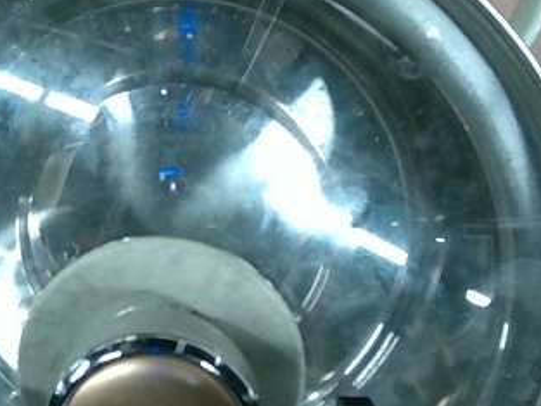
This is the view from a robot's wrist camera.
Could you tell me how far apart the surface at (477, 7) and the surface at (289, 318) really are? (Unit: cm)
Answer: About 9.0 cm, straight-line.
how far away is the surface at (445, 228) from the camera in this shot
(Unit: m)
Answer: Around 0.208 m.
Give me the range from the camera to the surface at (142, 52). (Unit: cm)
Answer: Roughly 20.1 cm.
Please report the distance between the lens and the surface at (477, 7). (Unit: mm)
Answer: Somewhere near 172 mm.
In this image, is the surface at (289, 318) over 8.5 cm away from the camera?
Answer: Yes.
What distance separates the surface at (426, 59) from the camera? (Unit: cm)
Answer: It's roughly 18.4 cm from the lens.
